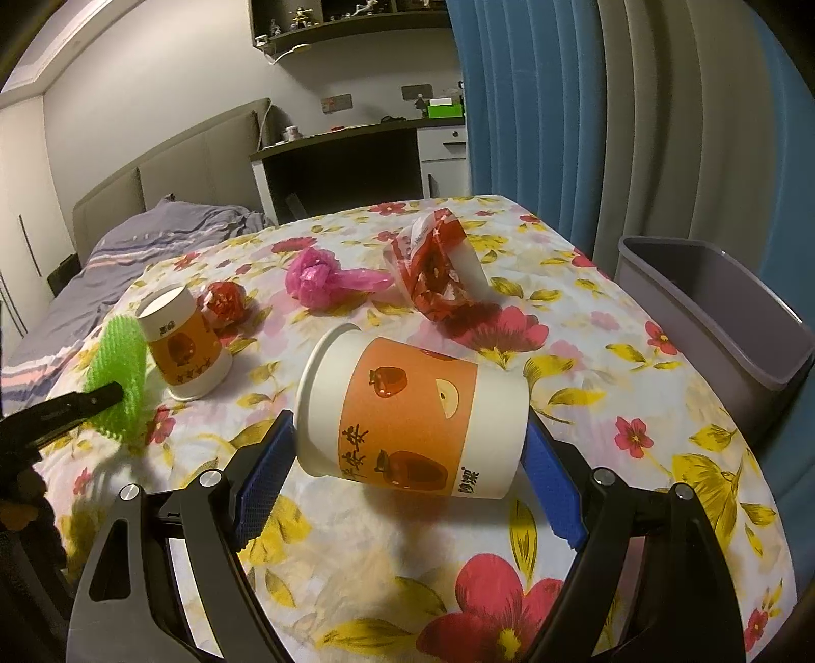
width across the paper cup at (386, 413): 5 centimeters.
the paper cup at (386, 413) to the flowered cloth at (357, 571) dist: 9 centimeters.
